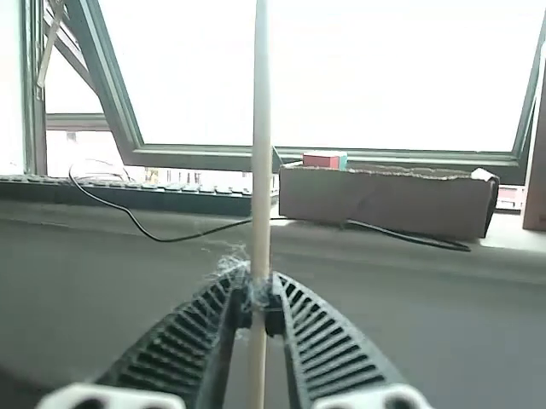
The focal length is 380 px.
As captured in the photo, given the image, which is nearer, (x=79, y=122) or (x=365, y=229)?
(x=365, y=229)

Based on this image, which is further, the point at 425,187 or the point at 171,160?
the point at 171,160

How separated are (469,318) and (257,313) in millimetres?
299

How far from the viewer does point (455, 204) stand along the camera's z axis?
12.06 inches

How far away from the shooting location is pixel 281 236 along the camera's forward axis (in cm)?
36.7

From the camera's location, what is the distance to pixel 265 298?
11.8 centimetres

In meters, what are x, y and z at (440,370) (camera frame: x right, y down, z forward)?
(0.149, 0.157, 0.366)

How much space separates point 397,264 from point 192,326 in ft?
0.90

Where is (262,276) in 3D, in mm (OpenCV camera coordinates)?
(-6, 22, 120)

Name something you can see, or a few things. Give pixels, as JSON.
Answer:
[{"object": "single chopstick", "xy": [260, 153]}]

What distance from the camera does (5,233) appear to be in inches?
20.60

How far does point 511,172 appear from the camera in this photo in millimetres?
647

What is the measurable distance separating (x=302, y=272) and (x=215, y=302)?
0.956 feet

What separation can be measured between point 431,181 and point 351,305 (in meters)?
0.15

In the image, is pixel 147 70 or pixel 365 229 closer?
pixel 365 229

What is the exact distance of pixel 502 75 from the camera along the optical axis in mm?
605

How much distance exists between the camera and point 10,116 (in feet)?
2.08

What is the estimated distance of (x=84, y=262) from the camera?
19.29 inches
